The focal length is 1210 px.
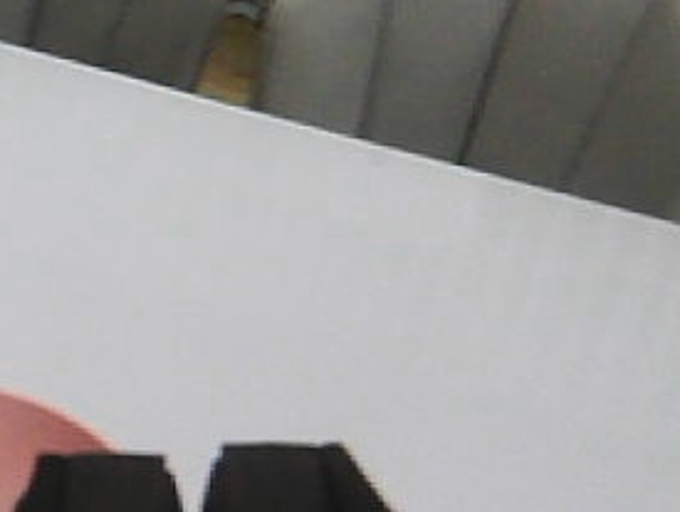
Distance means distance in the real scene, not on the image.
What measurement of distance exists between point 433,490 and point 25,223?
276mm

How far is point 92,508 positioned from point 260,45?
1.15 m

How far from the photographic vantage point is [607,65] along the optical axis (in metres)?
1.24

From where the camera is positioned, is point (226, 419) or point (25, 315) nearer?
point (226, 419)

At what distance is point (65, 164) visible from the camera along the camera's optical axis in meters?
0.75

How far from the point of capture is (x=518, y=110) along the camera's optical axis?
4.192ft

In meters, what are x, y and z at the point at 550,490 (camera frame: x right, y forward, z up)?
(0.090, 0.559, -0.102)

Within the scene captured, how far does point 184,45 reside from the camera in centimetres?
124.9

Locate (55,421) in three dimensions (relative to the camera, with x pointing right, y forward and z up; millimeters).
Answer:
(-96, 405, -56)

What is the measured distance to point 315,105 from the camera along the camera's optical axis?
124.8 cm

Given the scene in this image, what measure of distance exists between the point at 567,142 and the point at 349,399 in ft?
2.40

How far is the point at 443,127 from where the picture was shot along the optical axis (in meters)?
1.30

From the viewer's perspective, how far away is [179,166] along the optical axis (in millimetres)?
796

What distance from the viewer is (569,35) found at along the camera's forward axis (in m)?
1.25

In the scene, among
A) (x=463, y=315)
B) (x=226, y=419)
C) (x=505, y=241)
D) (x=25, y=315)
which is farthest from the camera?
(x=505, y=241)

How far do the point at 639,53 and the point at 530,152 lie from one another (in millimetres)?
140

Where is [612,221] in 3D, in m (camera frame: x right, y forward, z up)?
(0.189, 0.901, 0.025)

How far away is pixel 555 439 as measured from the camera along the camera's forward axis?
601 mm

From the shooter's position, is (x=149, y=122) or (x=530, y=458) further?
(x=149, y=122)

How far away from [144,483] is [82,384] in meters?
0.45

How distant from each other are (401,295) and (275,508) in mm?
605

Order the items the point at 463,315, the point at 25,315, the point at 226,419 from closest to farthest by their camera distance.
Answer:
the point at 226,419 < the point at 25,315 < the point at 463,315

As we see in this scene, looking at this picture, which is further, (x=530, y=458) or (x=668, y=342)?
(x=668, y=342)
